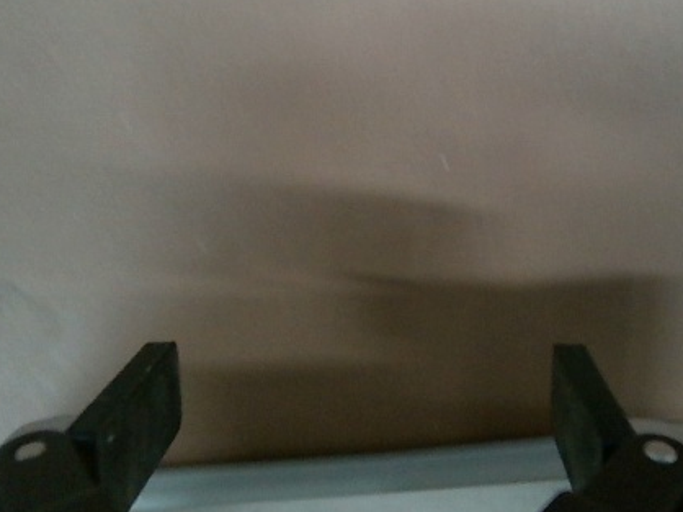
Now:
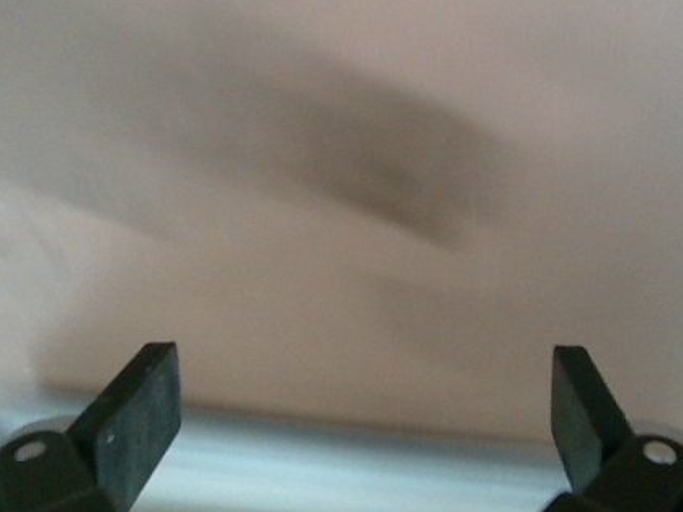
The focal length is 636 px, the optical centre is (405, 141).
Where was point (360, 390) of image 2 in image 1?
[388, 409]
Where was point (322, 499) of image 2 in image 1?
out of view
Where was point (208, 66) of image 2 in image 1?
[153, 87]
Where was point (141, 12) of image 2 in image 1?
[78, 47]
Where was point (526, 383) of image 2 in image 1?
hidden
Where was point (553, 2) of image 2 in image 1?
out of view
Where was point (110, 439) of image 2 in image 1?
on the gripper
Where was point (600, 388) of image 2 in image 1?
on the gripper
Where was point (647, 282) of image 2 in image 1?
[650, 219]
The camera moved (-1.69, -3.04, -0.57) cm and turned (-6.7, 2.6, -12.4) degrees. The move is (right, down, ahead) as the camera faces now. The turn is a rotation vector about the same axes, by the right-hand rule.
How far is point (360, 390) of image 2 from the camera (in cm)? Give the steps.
Same point in image 1: (388, 409)
Lens distortion: small
Corrected for the turn = (388, 409) rotated by (6.7, -2.6, 12.4) degrees = (313, 314)
Shift in y = 314 - 390 = -76 px
Pixels from centre = 314 - 141 = 173 px
Depth = (focal length * move down - pixels from centre * move ahead) / shift = (636 * (-3.04) - 173 * (-0.57)) / (-76) = (-1933.44 - (-98.61)) / (-76) = -1834.83 / (-76) = 24.1 cm
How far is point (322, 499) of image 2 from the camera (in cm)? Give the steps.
Same point in image 1: out of view, so can't triangulate
Depth by eye ≈ 23.7 cm
